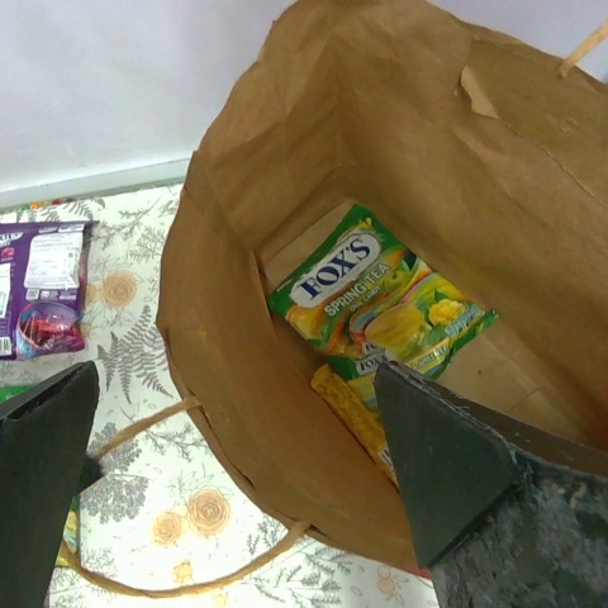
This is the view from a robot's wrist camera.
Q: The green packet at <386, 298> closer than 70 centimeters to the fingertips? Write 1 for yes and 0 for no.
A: 1
